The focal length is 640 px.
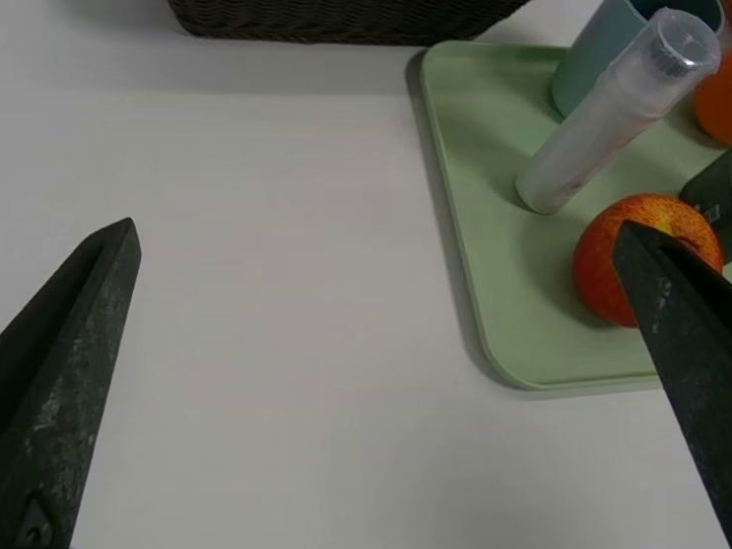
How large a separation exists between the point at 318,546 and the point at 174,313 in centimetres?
14.6

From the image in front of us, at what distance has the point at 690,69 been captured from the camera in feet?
1.059

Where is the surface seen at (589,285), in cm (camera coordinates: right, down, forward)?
(13.6, 0.6, 40.0)

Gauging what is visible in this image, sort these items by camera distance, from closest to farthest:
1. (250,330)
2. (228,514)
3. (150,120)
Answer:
(228,514) → (250,330) → (150,120)

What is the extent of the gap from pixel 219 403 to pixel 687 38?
30.5 cm

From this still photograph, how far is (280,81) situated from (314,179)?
84mm

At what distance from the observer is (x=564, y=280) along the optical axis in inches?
17.00

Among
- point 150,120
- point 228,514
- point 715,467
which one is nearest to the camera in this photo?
point 715,467

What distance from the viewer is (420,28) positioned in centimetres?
46.3

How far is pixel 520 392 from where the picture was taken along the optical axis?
391 millimetres

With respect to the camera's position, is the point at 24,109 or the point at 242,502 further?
the point at 24,109

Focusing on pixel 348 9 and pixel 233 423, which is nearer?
pixel 233 423

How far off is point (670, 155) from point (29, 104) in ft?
1.517

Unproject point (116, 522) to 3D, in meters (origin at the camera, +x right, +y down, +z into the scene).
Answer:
(-0.122, 0.121, 0.305)

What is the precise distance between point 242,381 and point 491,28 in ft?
1.168

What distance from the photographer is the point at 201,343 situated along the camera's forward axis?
35.2cm

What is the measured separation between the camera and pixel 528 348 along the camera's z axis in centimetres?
40.3

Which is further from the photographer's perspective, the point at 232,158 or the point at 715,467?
the point at 232,158

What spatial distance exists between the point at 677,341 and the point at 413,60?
16.44 inches

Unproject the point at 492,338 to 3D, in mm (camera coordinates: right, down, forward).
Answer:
(76, 39, 397)

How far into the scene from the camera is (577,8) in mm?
559

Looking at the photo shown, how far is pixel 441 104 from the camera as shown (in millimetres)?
470

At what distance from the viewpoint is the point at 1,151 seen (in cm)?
36.9
